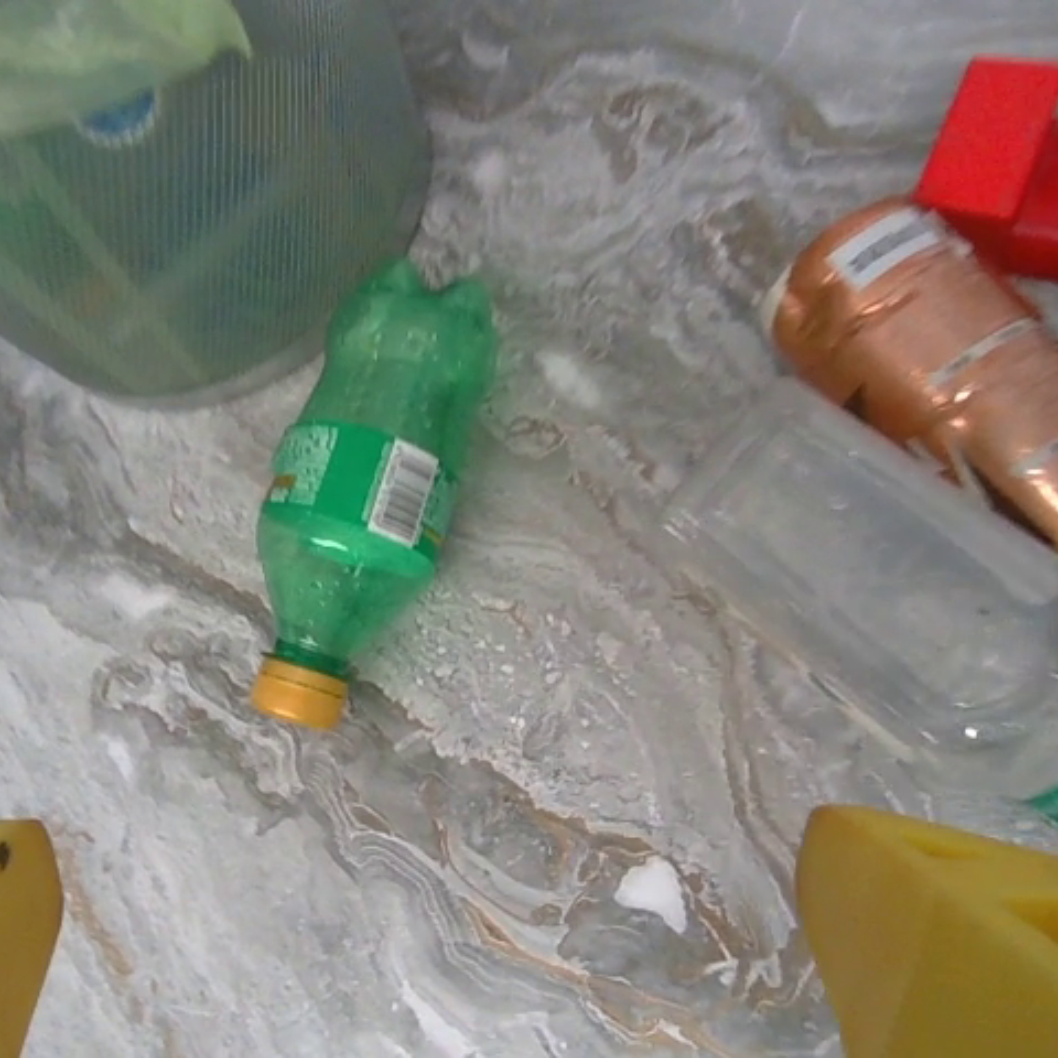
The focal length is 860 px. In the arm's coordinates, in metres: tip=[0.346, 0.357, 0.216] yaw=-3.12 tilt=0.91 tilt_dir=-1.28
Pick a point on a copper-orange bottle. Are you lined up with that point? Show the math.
Copper-orange bottle: pixel (946, 364)
Spot straight below the gripper: (637, 888)
Offset right in the image ~ 0.103 m
Offset up in the image ~ 0.123 m
Image right, in the arm's axes = (cos(yaw), sin(yaw)) = (cos(-3.12), sin(-3.12)) = (-1.000, -0.022)
Image up, in the arm's axes = (-sin(yaw), cos(yaw)) = (0.022, -1.000)
Move = offset right * image right + offset up * image up = 0.103 * (-1.000, -0.022) + 0.123 * (0.022, -1.000) = (-0.100, -0.125) m
New position = tip + move = (0.346, 0.357) + (-0.100, -0.125) = (0.246, 0.232) m
Length of the move = sqrt((-0.100)**2 + (-0.125)**2) = 0.160 m
Lined up (within 0.02 m)? 0.160 >= 0.02, so no
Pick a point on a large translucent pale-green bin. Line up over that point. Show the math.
Large translucent pale-green bin: pixel (199, 221)
Spot straight below the gripper: (637, 888)
Offset right in the image ~ -0.102 m
Offset up in the image ~ 0.198 m
Image right, in the arm's axes = (cos(yaw), sin(yaw)) = (cos(-3.12), sin(-3.12)) = (-1.000, -0.022)
Image up, in the arm's axes = (-sin(yaw), cos(yaw)) = (0.022, -1.000)
Move = offset right * image right + offset up * image up = -0.102 * (-1.000, -0.022) + 0.198 * (0.022, -1.000) = (0.106, -0.196) m
New position = tip + move = (0.346, 0.357) + (0.106, -0.196) = (0.452, 0.161) m
Length of the move = sqrt(0.106**2 + (-0.196)**2) = 0.223 m
Lined up already (within 0.02 m)? 0.223 >= 0.02, so no
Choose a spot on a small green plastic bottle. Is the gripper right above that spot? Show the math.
Small green plastic bottle: pixel (362, 472)
Spot straight below the gripper: (637, 888)
Offset right in the image ~ -0.062 m
Offset up in the image ~ 0.121 m
Image right, in the arm's axes = (cos(yaw), sin(yaw)) = (cos(-3.12), sin(-3.12)) = (-1.000, -0.022)
Image up, in the arm's axes = (-sin(yaw), cos(yaw)) = (0.022, -1.000)
Move = offset right * image right + offset up * image up = -0.062 * (-1.000, -0.022) + 0.121 * (0.022, -1.000) = (0.065, -0.120) m
New position = tip + move = (0.346, 0.357) + (0.065, -0.120) = (0.411, 0.237) m
Length of the move = sqrt(0.065**2 + (-0.120)**2) = 0.136 m
Lined up (within 0.02 m)? 0.136 >= 0.02, so no
